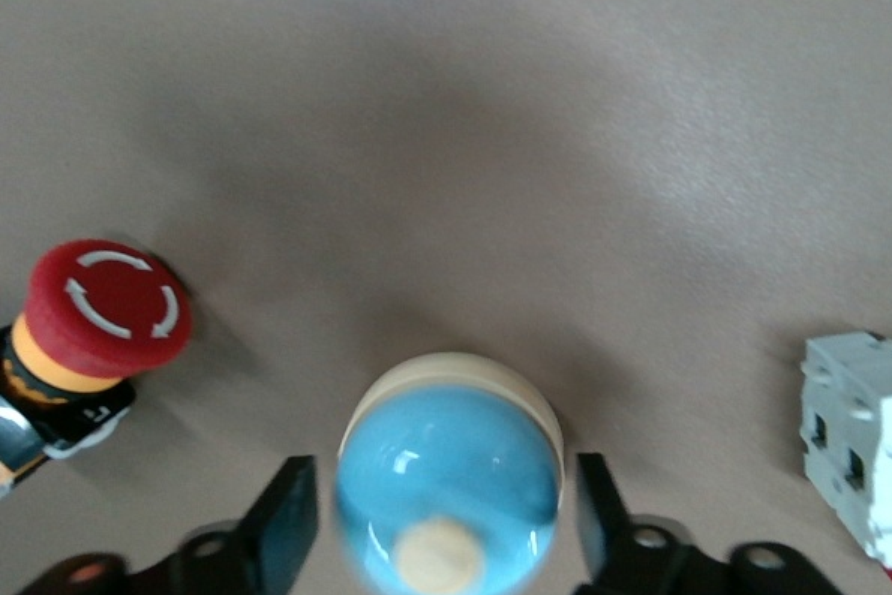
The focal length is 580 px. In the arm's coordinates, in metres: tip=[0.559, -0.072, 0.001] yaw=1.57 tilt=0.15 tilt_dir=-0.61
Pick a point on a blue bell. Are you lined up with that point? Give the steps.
Blue bell: pixel (450, 495)
Going straight down, the gripper lands at: (445, 475)
Error right in the image ≈ 0.006 m
Error up in the image ≈ 0.014 m, after correcting for the viewing angle (in raw pixels, the point is below the landing spot)
Image right, in the arm's axes = (cos(yaw), sin(yaw)) = (cos(1.57), sin(1.57)) = (0.001, 1.000)
Image up, in the arm's axes = (-sin(yaw), cos(yaw)) = (-1.000, 0.001)
Move = error right × image right + error up × image up = 0.006 × (0.001, 1.000) + 0.014 × (-1.000, 0.001) = (-0.014, 0.006) m
Goal = tip + move = (0.559, -0.072) + (-0.014, 0.006) = (0.545, -0.066) m
Distance to move = √((-0.014)² + 0.006²) = 0.015 m
Lined up (within 0.02 m)? 0.015 < 0.02, so yes
